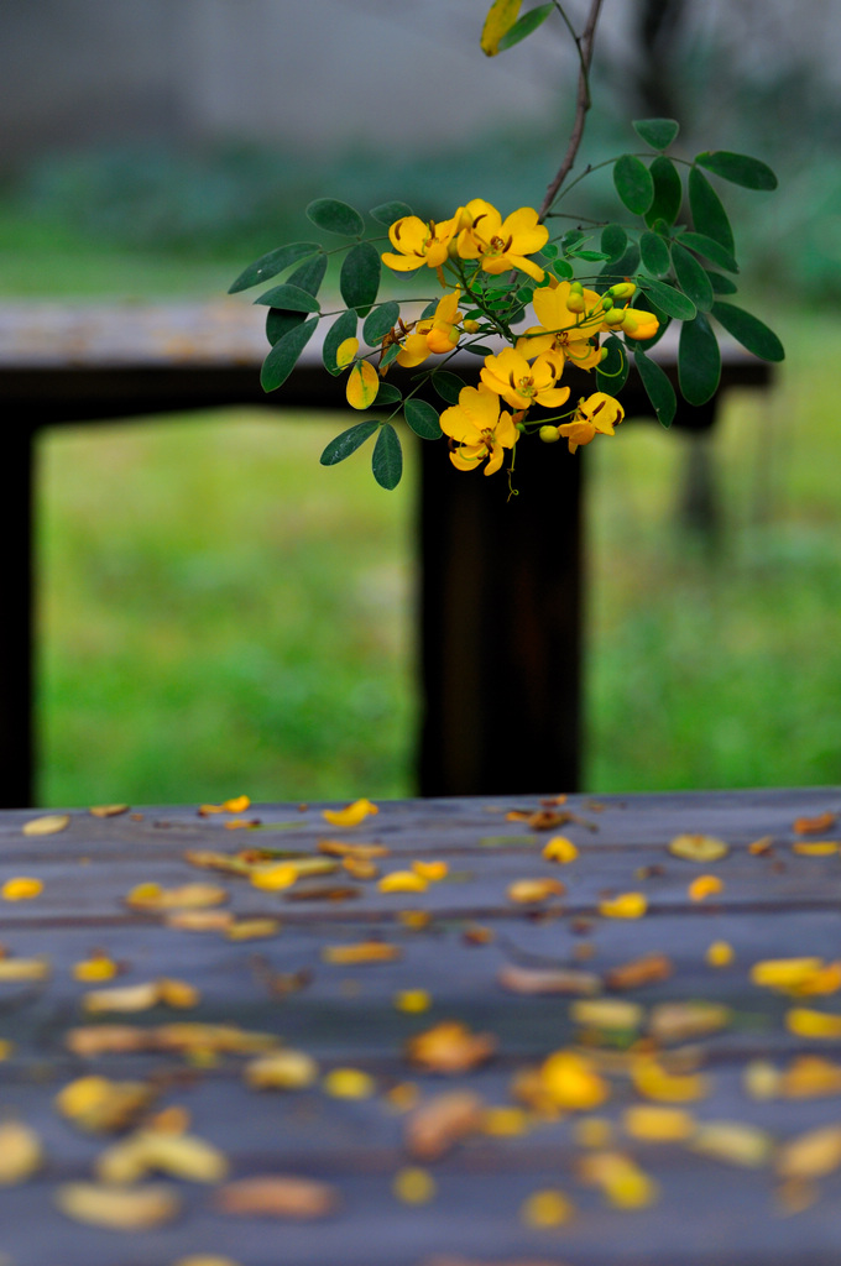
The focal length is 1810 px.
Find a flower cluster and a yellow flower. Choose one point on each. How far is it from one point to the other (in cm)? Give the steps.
Flower cluster: pixel (494, 319), depth ~ 72.2 cm
Yellow flower: pixel (478, 429), depth ~ 74.0 cm
Difference across the image ~ 4.2 cm
Depth difference = 74.0 - 72.2 = 1.8 cm
Straight-line distance = sqrt(difference across the image**2 + depth difference**2) = sqrt(4.2**2 + 1.8**2) = 4.6 cm
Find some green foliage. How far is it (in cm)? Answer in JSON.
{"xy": [272, 265], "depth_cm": 75.3}
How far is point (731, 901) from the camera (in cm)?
74.4
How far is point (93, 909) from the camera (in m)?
0.743
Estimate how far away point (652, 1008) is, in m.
0.661
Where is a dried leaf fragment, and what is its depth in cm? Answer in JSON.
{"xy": [119, 1206], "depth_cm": 56.8}
